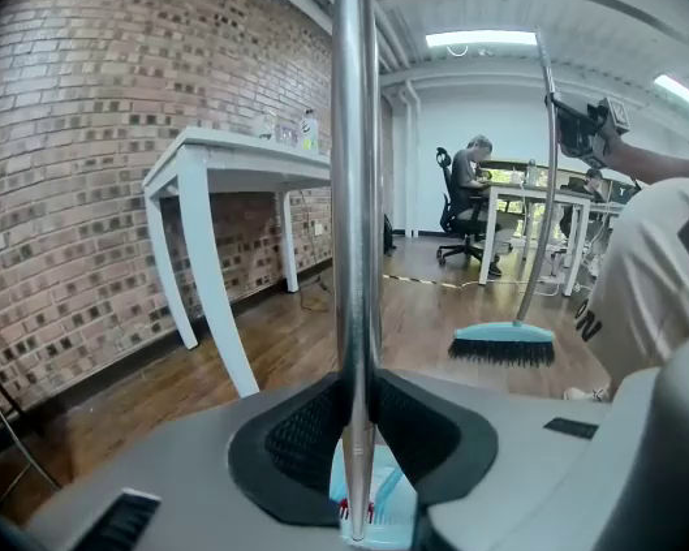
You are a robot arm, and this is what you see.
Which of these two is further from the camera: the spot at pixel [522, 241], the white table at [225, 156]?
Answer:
the spot at pixel [522, 241]
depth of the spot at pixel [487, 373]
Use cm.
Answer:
58.8 centimeters
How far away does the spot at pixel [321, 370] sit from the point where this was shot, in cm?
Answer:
70.3 centimeters
